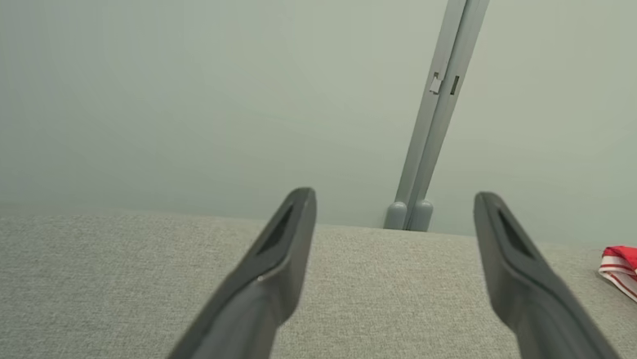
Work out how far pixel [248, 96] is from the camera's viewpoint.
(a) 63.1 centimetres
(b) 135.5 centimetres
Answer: (a) 63.1 centimetres
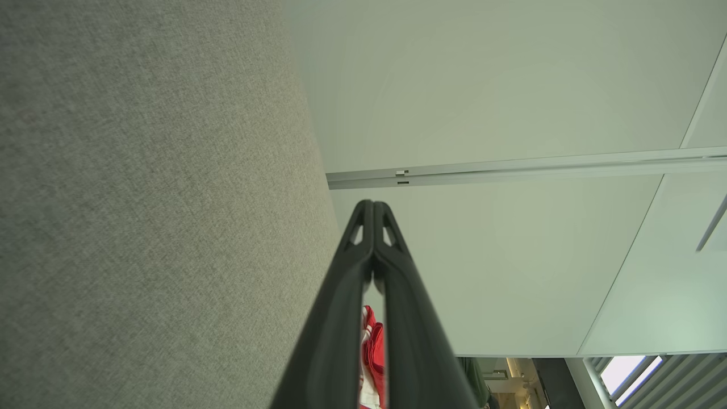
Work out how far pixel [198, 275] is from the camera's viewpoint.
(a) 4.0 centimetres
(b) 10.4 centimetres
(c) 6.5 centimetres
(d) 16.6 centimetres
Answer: (d) 16.6 centimetres
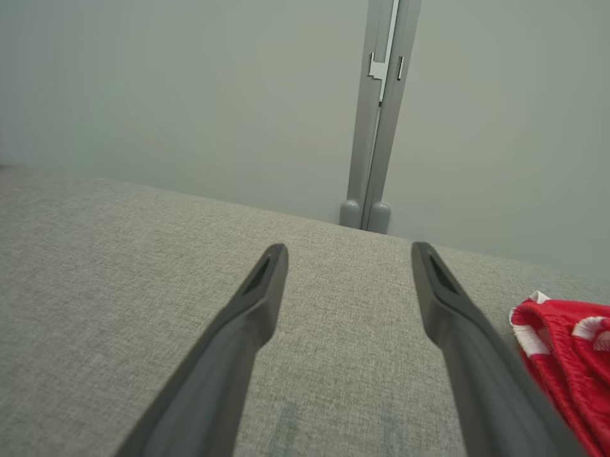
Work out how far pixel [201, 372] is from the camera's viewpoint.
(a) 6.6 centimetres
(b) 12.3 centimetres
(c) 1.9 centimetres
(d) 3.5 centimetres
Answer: (a) 6.6 centimetres
